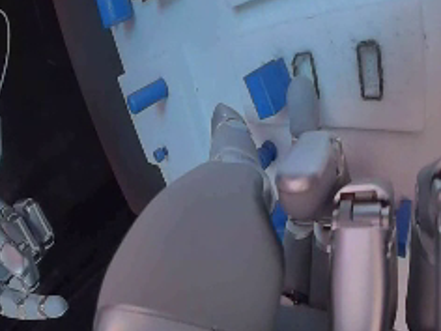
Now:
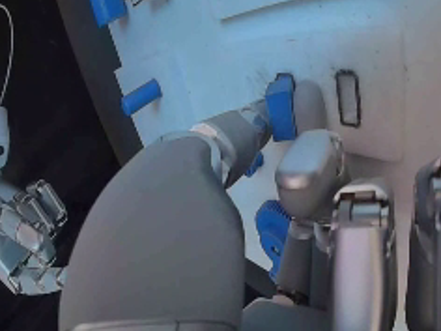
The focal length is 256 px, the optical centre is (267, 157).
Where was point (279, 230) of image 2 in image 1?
hidden
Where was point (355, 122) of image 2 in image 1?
[377, 94]
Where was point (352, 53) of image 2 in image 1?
[373, 23]
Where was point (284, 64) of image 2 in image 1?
[303, 43]
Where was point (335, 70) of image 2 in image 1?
[356, 42]
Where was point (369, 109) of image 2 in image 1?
[391, 79]
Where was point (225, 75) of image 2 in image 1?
[238, 64]
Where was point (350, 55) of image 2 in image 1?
[371, 25]
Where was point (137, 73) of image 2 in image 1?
[142, 74]
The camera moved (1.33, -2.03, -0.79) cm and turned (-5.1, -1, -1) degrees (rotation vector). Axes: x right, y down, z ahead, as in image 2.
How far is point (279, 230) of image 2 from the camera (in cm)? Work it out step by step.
Match in image 1: hidden, so can't triangulate
Depth by eye ≈ 20.0 cm
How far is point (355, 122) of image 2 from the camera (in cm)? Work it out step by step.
Match in image 1: (377, 94)
Lens distortion: too large to triangulate
Depth by eye ≈ 12.4 cm
